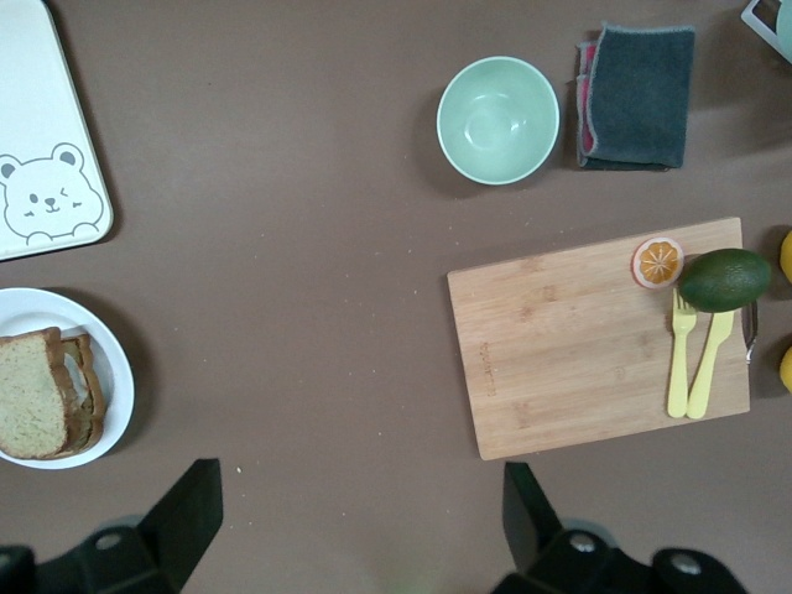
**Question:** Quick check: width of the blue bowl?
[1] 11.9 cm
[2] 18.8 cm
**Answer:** 1

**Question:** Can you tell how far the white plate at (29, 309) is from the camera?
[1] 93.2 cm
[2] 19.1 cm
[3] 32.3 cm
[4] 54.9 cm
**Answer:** 4

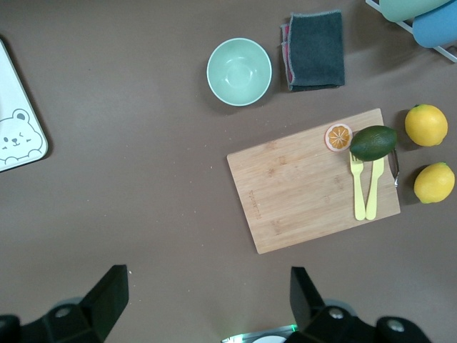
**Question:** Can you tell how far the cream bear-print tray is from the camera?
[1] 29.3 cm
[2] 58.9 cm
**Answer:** 2

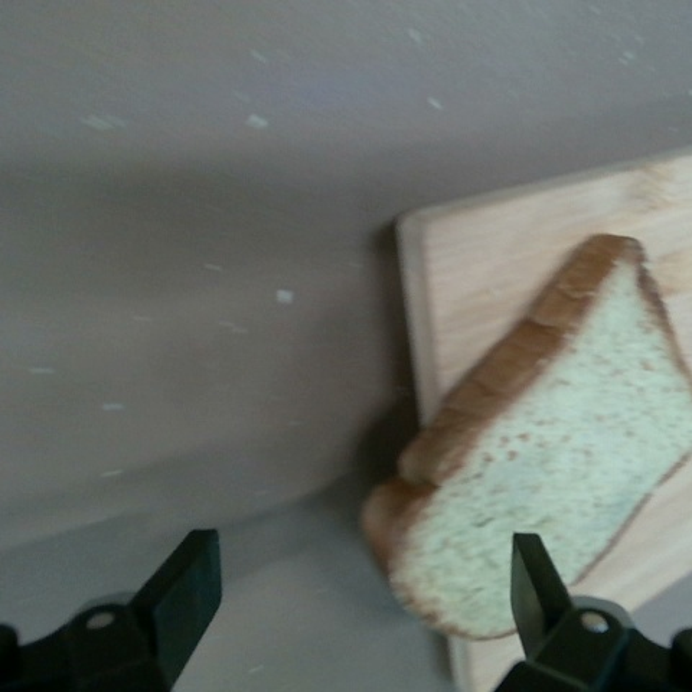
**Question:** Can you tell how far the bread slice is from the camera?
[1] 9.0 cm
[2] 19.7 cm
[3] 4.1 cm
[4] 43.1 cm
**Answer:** 2

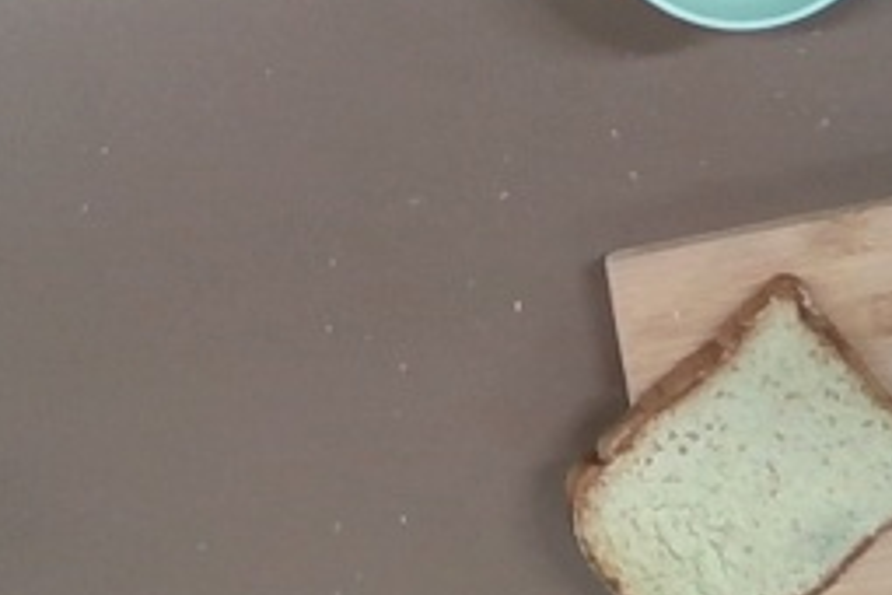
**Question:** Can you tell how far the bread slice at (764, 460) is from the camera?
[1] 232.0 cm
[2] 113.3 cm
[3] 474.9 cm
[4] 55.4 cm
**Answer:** 4

